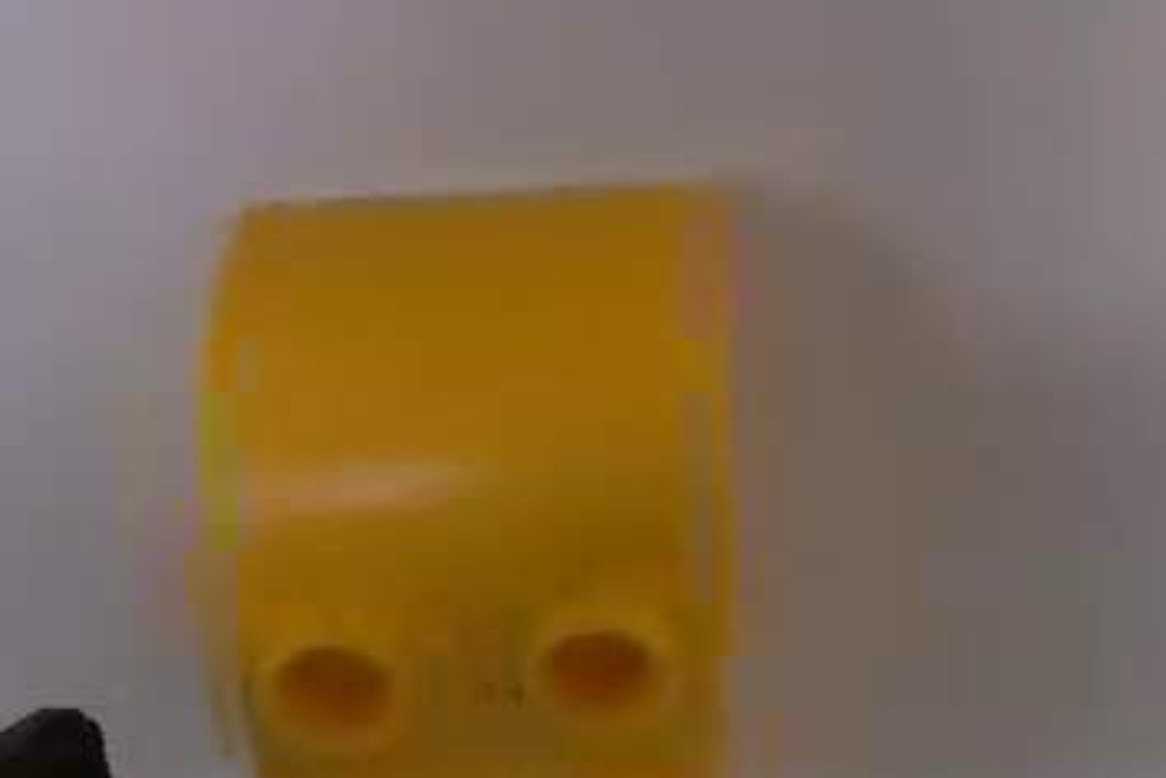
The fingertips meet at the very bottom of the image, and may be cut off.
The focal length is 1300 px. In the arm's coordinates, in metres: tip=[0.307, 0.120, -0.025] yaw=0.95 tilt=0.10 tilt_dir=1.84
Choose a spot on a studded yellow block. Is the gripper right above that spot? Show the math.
Studded yellow block: pixel (466, 608)
Where the gripper would land: (724, 776)
Offset right in the picture ≈ -0.016 m
Offset up in the picture ≈ 0.023 m
Picture right, in the arm's axes = (cos(yaw), sin(yaw)) = (cos(0.95), sin(0.95)) = (0.582, 0.813)
Picture up, in the arm's axes = (-sin(yaw), cos(yaw)) = (-0.813, 0.582)
Move = offset right × picture right + offset up × picture up = -0.016 × (0.582, 0.813) + 0.023 × (-0.813, 0.582) = (-0.028, 0.000) m
New position = tip + move = (0.307, 0.120) + (-0.028, 0.000) = (0.279, 0.120) m
Length of the move = √((-0.028)² + 0.000²) = 0.028 m
Lined up (within 0.02 m)? 0.028 ≥ 0.02, so no
